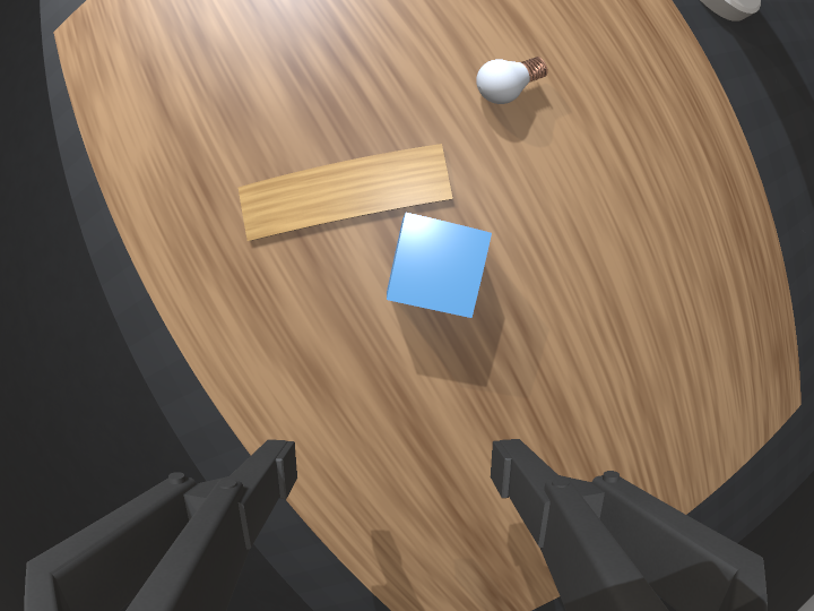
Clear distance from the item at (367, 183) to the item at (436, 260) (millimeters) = 5 mm
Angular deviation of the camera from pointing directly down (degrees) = 9°
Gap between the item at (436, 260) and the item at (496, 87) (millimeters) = 67 mm
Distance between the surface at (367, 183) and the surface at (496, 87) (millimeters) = 78 mm
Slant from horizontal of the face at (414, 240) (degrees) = 0°
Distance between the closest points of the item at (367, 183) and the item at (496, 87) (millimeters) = 33 mm
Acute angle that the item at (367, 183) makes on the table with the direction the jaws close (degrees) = 11°
